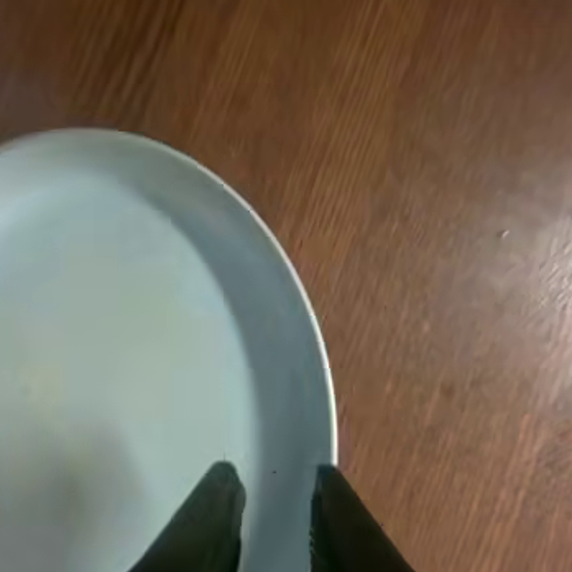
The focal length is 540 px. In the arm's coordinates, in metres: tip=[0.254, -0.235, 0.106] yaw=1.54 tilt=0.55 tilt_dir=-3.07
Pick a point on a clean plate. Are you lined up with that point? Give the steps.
Clean plate: at (46, 378)
Spot straight below the gripper: (290, 419)
Offset right in the image ≈ -0.099 m
Offset up in the image ≈ 0.014 m
Image right, in the arm's axes = (cos(yaw), sin(yaw)) = (cos(1.54), sin(1.54)) = (0.031, 1.000)
Image up, in the arm's axes = (-sin(yaw), cos(yaw)) = (-1.000, 0.031)
Move = offset right × image right + offset up × image up = -0.099 × (0.031, 1.000) + 0.014 × (-1.000, 0.031) = (-0.017, -0.099) m
Goal = tip + move = (0.254, -0.235) + (-0.017, -0.099) = (0.237, -0.334) m
Distance to move = √((-0.017)² + (-0.099)²) = 0.100 m
Lined up (within 0.02 m)? 0.100 ≥ 0.02, so no
